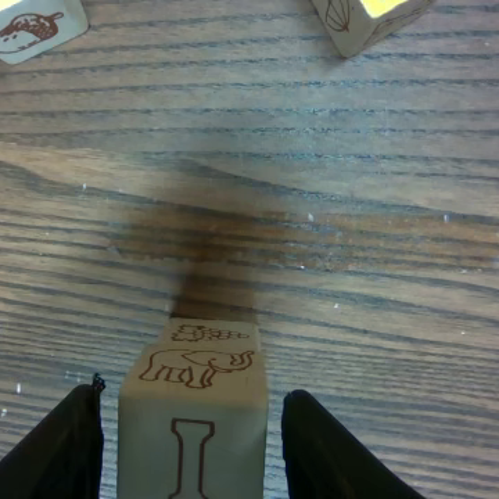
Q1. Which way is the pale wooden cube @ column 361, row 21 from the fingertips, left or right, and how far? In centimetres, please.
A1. Right 4.0 centimeters

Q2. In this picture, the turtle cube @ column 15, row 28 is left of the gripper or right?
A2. Left

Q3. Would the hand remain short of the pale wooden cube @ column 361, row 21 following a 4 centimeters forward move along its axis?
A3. Yes

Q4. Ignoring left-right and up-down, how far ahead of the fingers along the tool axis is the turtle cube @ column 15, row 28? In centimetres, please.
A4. 6.9 centimeters

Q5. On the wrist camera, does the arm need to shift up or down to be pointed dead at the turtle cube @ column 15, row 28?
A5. Up

